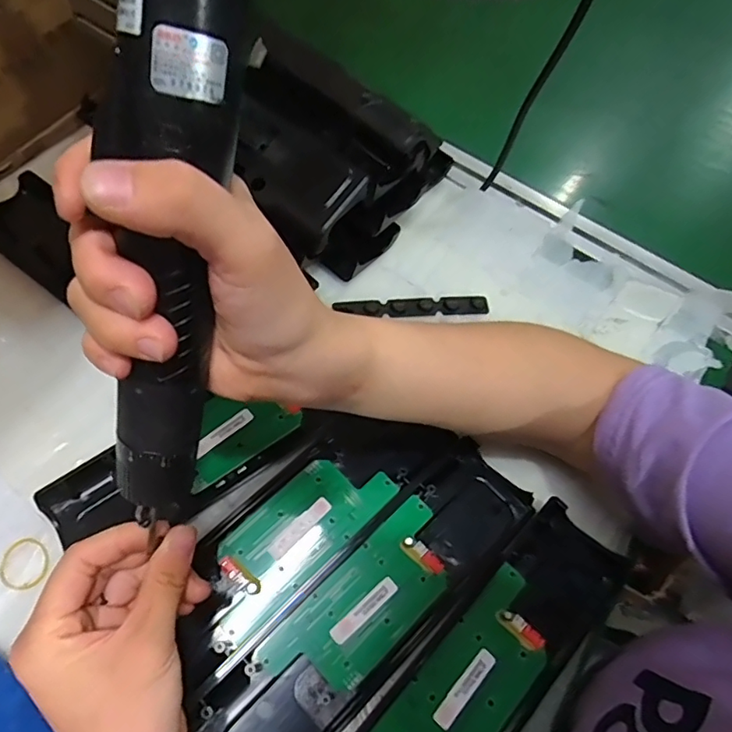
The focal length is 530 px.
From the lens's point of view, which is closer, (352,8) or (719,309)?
(719,309)

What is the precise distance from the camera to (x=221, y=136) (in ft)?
0.549

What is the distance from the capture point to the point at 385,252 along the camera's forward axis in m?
0.462

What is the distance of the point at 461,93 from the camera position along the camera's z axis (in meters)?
0.616

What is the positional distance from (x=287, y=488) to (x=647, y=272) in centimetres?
36.3

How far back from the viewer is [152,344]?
0.179 meters

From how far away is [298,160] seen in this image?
0.412 m

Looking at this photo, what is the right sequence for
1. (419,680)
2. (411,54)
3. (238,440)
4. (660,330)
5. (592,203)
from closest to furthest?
(419,680), (238,440), (660,330), (592,203), (411,54)

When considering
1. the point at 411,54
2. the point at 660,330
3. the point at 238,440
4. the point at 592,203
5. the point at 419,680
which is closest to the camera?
the point at 419,680

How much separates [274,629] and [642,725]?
0.624 ft

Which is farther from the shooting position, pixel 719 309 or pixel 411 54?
pixel 411 54

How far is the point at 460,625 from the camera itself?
12.67 inches

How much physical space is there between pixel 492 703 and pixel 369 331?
0.758 feet

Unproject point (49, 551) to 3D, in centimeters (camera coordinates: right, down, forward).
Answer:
(-20.0, 11.7, 31.9)

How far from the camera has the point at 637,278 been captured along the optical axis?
0.477m

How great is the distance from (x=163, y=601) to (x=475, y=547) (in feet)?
0.652

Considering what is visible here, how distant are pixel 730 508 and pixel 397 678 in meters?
0.196

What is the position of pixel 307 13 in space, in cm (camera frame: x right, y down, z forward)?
(-8.7, -50.5, 77.8)

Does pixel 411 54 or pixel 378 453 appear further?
pixel 411 54

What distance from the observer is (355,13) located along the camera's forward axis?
0.694 meters

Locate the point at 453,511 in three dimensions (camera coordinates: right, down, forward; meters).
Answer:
(0.057, 0.098, 0.357)

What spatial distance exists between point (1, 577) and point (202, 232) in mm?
288

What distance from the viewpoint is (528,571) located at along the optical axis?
14.00 inches
